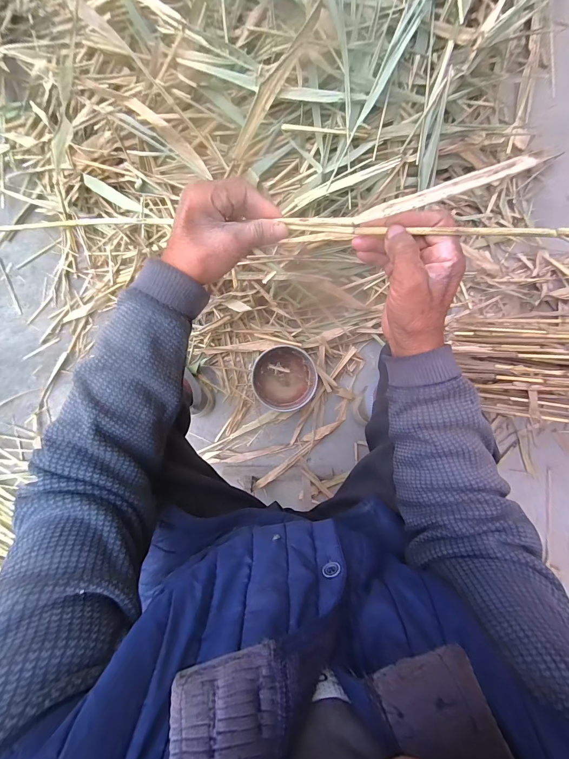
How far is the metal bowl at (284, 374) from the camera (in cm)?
82.0
